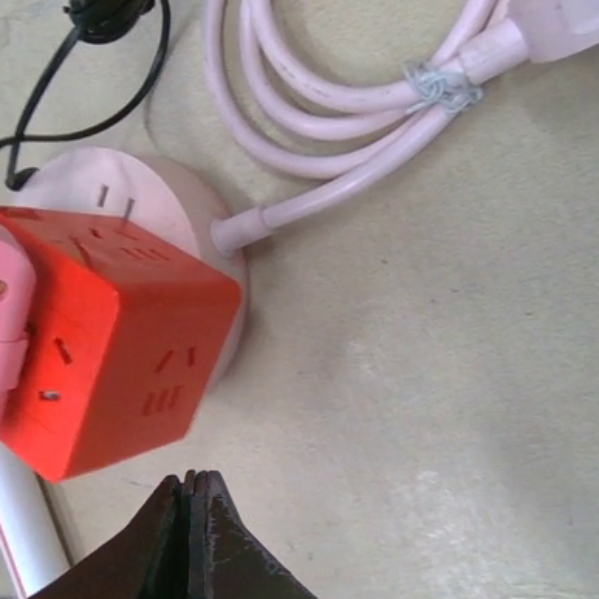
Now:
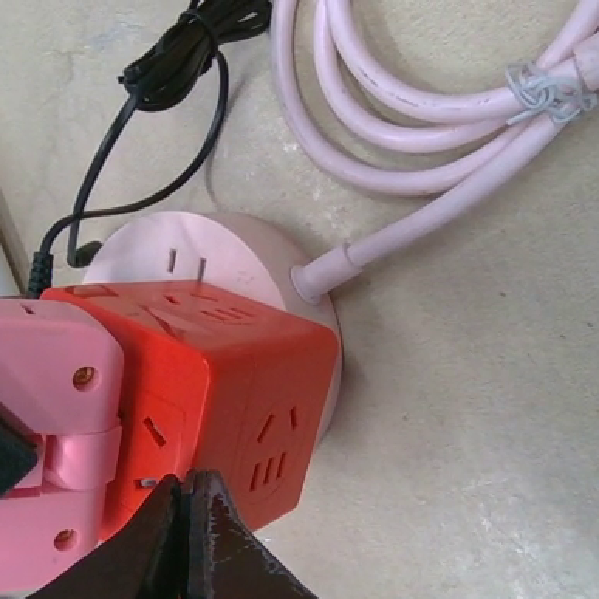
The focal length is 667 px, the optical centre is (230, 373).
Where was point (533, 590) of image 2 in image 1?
[401, 526]
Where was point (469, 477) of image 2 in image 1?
[352, 426]
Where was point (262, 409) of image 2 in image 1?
[160, 350]
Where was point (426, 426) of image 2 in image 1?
[317, 379]
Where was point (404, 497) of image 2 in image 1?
[297, 444]
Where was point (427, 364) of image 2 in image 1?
[320, 323]
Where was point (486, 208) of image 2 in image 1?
[374, 184]
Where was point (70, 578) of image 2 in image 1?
on the gripper
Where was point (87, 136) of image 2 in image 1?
[21, 100]
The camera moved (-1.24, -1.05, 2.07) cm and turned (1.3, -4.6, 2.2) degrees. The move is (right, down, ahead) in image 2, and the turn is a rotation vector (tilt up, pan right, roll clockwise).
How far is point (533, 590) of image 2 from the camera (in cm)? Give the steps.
In image 1: (401, 526)
Lens distortion: small
With the camera's turn undone = (401, 526) rotated by (-1.3, 4.6, -2.2) degrees = (467, 538)
Parallax in x = 467 - 533 = -66 px
Pixels from centre = 467 - 230 = 237 px
Depth = (focal length * move right - pixels from centre * move ahead) / parallax = (667 * (-1.24) - 237 * 2.07) / (-66) = (-827.08 - 490.59) / (-66) = -1317.67 / (-66) = 20.0 cm
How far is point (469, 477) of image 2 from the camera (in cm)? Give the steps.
In image 1: (352, 426)
Lens distortion: small
With the camera's turn undone = (352, 426) rotated by (-1.3, 4.6, -2.2) degrees = (411, 437)
Parallax in x = 411 - 469 = -58 px
Pixels from centre = 411 - 230 = 181 px
Depth = (focal length * move right - pixels from centre * move ahead) / parallax = (667 * (-1.24) - 181 * 2.07) / (-58) = (-827.08 - 374.67) / (-58) = -1201.75 / (-58) = 20.7 cm
